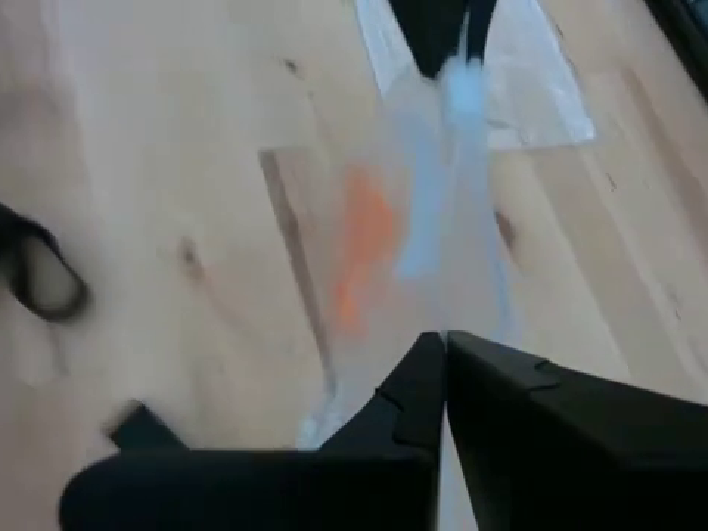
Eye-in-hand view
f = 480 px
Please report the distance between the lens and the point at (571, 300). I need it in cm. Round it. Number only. 29
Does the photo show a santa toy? No
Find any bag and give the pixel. (413, 221)
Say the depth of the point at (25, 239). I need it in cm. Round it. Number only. 25
